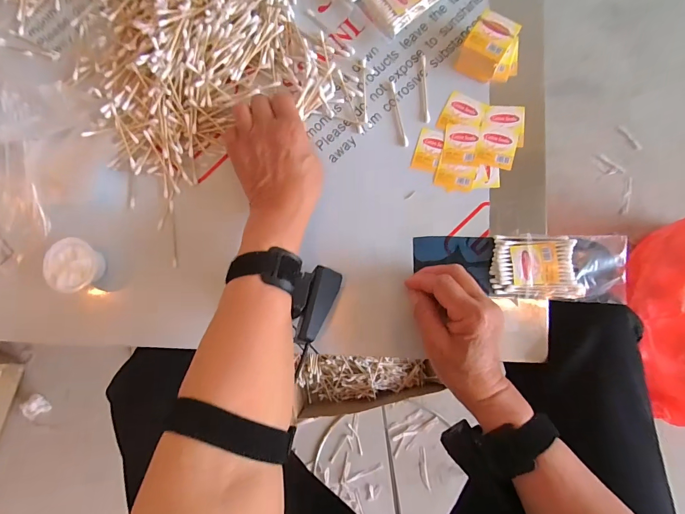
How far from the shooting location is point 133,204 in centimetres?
39.1

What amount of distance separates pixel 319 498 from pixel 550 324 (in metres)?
0.296

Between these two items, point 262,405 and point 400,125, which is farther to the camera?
point 400,125

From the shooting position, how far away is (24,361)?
33.23 inches

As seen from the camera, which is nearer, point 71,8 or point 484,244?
point 484,244

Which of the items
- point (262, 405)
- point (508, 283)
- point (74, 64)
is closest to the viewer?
point (262, 405)

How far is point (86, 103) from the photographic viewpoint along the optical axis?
0.395 m

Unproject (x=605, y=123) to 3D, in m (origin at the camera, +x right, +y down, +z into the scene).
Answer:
(0.582, -0.296, 0.802)

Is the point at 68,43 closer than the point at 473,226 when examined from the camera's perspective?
No

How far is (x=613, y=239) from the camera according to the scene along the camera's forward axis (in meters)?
0.355

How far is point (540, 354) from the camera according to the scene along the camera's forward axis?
35.8 cm

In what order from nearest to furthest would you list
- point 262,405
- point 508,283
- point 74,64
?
point 262,405 → point 508,283 → point 74,64

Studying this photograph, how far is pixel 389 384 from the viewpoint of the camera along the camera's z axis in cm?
76.4

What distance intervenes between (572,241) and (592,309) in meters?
0.068

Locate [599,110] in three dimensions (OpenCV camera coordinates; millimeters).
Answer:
(567, -324, 799)

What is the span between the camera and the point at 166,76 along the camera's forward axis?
1.217ft

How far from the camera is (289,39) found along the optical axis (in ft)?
1.298

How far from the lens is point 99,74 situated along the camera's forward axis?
394 millimetres

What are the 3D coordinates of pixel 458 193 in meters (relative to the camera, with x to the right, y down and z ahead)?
(0.120, -0.066, 0.377)

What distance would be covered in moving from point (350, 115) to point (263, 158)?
116 millimetres

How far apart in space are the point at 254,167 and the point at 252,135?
0.031 m

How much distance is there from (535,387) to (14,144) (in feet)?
2.004

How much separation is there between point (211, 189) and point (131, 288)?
134 mm
